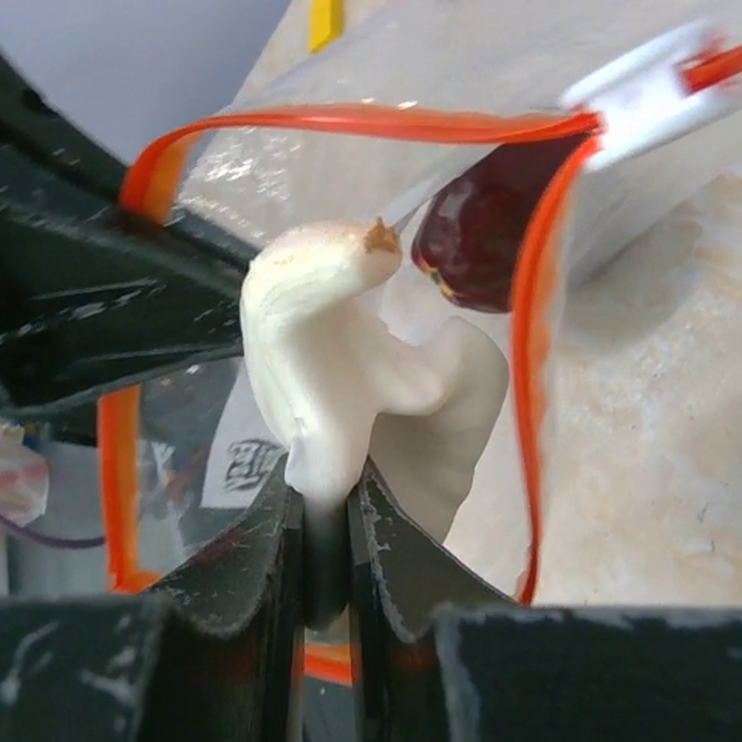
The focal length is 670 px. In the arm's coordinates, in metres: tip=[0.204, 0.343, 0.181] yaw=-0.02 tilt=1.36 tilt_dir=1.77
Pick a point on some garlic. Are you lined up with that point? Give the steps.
Garlic: pixel (360, 394)
Spot straight below the gripper: (644, 546)
Gap right in the image ≈ 0.023 m, ignoring height (the point only appears left of the landing spot because of the viewpoint)
Gap up in the image ≈ 0.007 m
Image right, in the arm's axes = (cos(yaw), sin(yaw)) = (cos(-0.02), sin(-0.02)) = (1.000, -0.020)
Image up, in the arm's axes = (-sin(yaw), cos(yaw)) = (0.020, 1.000)
Move = gap right · image right + gap up · image up = 0.023 · (1.000, -0.020) + 0.007 · (0.020, 1.000) = (0.023, 0.007) m
New position = tip + move = (0.204, 0.343) + (0.023, 0.007) = (0.227, 0.350) m
Length of the move = √(0.023² + 0.007²) = 0.024 m
Lined up (within 0.02 m)? 0.024 ≥ 0.02, so no
